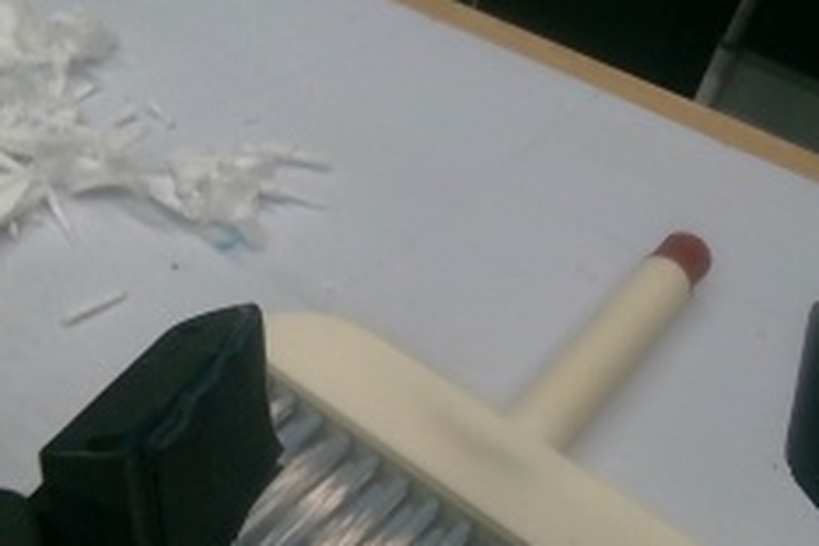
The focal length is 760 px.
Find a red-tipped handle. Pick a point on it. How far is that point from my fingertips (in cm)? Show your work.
Where the fingertips would meet: pixel (531, 373), depth ≈ 11.2 cm
Red-tipped handle: pixel (624, 320), depth ≈ 27.0 cm
Forward = object depth − fingertip depth = 27.0 − 11.2 = 15.8 cm
Right of the fingertips ≈ 4.5 cm
Down from the fingertips ≈ -0.9 cm
Straight-line distance = √(forward² + right² + down²) = √(15.8² + 4.5² + (-0.9)²) = 16.5 cm
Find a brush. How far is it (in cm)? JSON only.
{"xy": [502, 505], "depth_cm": 18.5}
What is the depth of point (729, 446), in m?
0.253
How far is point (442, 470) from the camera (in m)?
0.190
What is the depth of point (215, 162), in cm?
30.4
